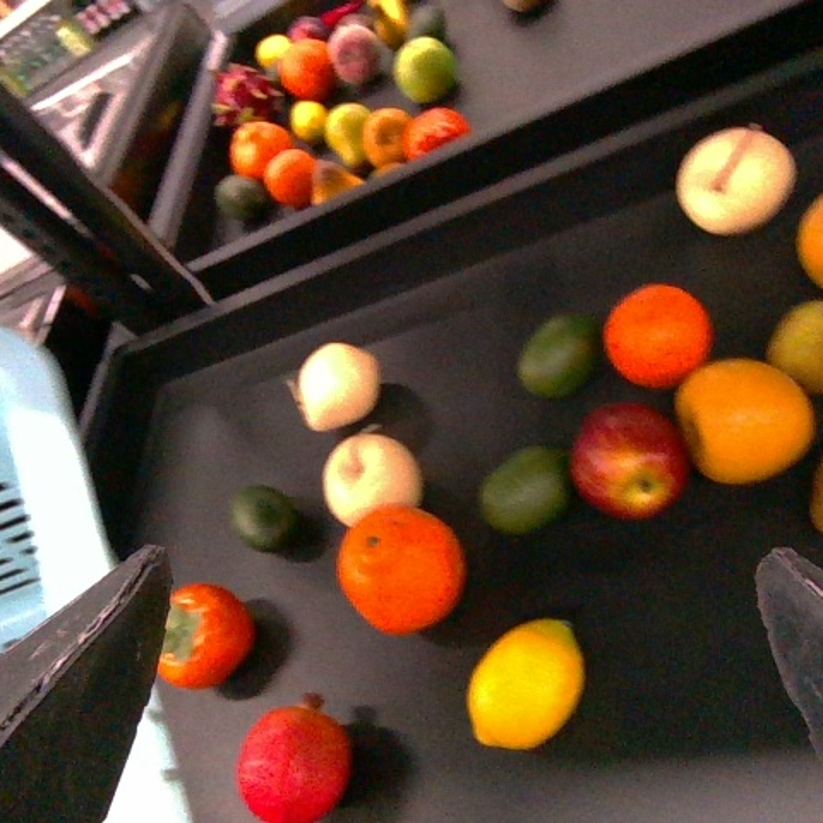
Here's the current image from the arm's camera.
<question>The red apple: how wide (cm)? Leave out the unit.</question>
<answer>8.0</answer>
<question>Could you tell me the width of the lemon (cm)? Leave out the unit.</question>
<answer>7.4</answer>
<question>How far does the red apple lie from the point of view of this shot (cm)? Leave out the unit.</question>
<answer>46.7</answer>
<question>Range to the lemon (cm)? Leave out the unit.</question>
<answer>42.9</answer>
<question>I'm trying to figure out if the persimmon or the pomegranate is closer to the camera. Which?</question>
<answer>pomegranate</answer>
